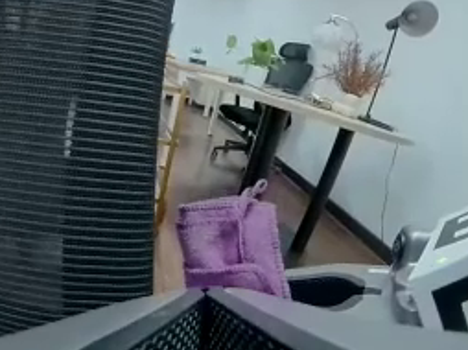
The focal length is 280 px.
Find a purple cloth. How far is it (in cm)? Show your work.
Pixel: (229, 247)
Endpoints: (183, 254), (278, 238)
Size in the image = sqrt((278 - 183)**2 + (254 - 238)**2) = 96 px
Physical size ~ 6.3 cm
Distance = focal length * physical size / size in the image = 280 * 6.3 / 96 = 18.4 cm
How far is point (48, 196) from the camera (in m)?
0.13
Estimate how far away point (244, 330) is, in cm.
7.7
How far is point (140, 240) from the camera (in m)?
0.14
